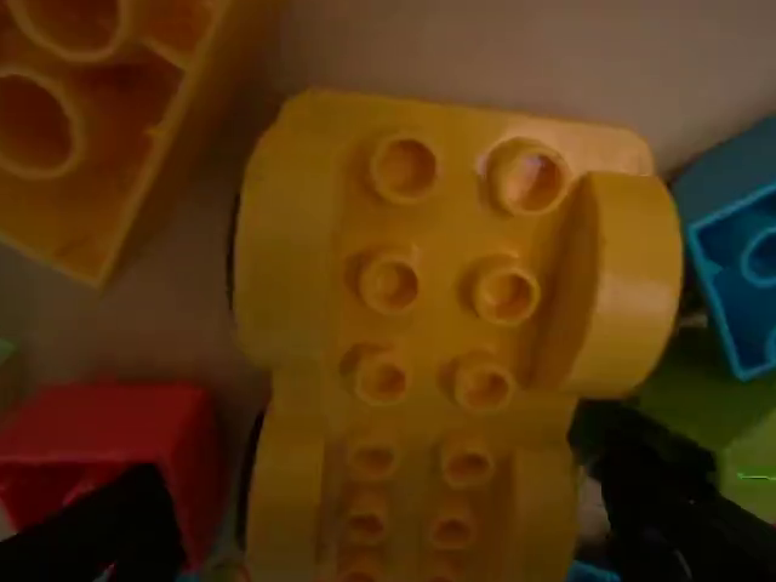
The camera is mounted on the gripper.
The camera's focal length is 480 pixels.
(1) How much left-right adjustment before the fingers are lined up with the upturned yellow brick located at (x=123, y=109) in millimeters? Use signs: + is left.
Solution: 36
(2) Figure out whether the red block located at (x=147, y=443) lies left or right of the hand.
Solution: left
(3) How far is the blue block located at (x=730, y=232) from the end effector fingertips in millimeters?
Solution: 70
(4) Measure how far the upturned yellow brick located at (x=123, y=109) sits above or below the gripper's centerline in the wrist view. [millimeters] Count down as positive.
Solution: -68
(5) Which direction, up or down in its own view, must the hand go to point right at the red block located at (x=147, y=443)?
Solution: up
